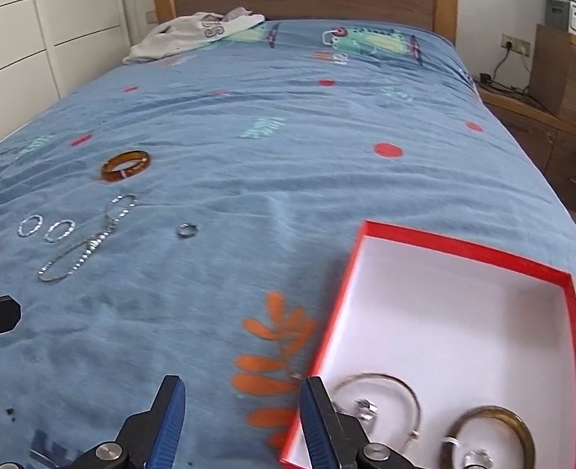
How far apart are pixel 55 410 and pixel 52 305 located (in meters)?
0.115

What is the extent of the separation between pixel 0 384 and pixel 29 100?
151.4 centimetres

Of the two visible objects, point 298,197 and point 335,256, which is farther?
point 298,197

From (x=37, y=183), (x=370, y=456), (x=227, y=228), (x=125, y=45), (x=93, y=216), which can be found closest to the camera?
(x=370, y=456)

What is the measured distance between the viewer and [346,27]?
4.056 feet

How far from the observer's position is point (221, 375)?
0.730 ft

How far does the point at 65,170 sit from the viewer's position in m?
0.480

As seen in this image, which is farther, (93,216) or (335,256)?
(93,216)

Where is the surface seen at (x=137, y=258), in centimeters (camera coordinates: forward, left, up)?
(31.3, 14.3, -2.0)

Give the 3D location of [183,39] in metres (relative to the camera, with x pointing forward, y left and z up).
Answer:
(1.300, 0.408, 0.860)

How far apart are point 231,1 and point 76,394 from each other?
189.3cm

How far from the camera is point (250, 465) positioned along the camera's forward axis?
0.177 meters

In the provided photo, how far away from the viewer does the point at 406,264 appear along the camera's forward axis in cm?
29.7

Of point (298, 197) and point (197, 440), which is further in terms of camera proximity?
point (298, 197)

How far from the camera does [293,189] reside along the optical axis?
0.401 m

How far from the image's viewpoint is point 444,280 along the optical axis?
286 millimetres

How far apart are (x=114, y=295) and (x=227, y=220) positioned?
135 mm

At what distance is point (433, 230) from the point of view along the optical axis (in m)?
0.346

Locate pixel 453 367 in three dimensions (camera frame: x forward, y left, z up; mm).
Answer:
(226, -126, -91)

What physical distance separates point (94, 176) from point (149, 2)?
1.854 meters

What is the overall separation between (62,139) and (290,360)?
2.178ft

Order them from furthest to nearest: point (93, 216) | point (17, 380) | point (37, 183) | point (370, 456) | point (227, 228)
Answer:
point (37, 183) → point (93, 216) → point (227, 228) → point (17, 380) → point (370, 456)

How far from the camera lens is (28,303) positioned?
0.913 feet
